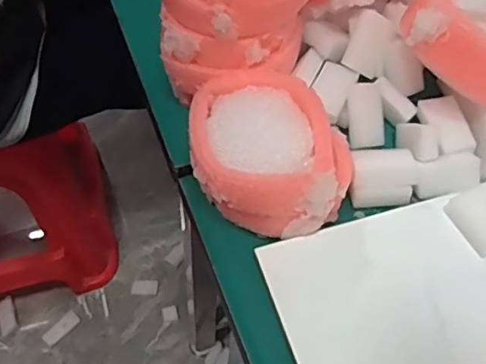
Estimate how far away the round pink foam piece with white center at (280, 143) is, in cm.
39.2
